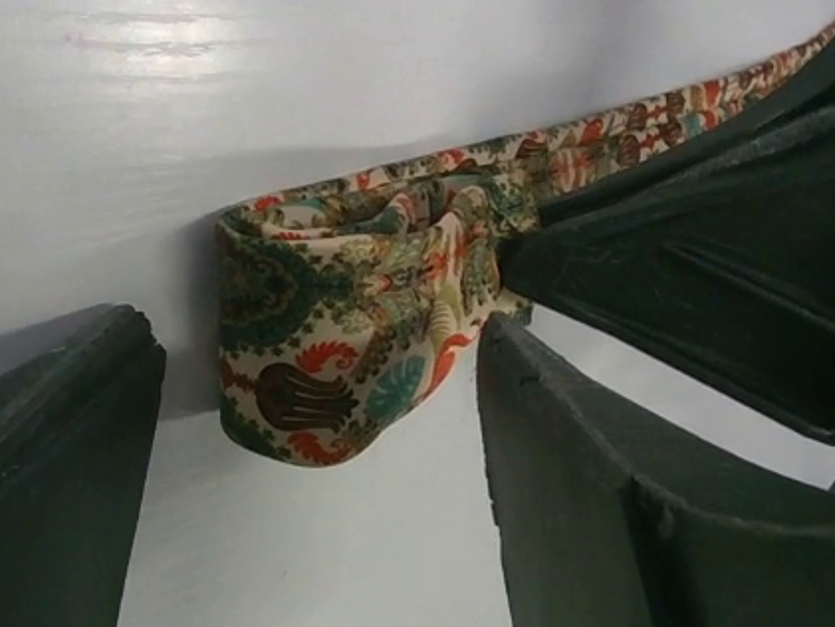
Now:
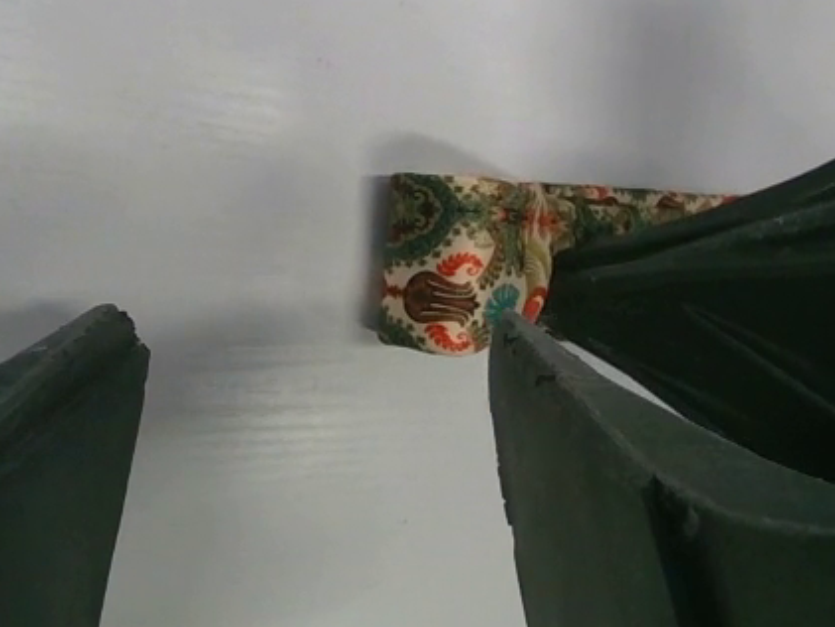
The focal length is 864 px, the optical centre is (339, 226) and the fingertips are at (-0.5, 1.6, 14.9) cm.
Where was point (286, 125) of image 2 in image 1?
[72, 152]
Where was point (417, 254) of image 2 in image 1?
[269, 340]
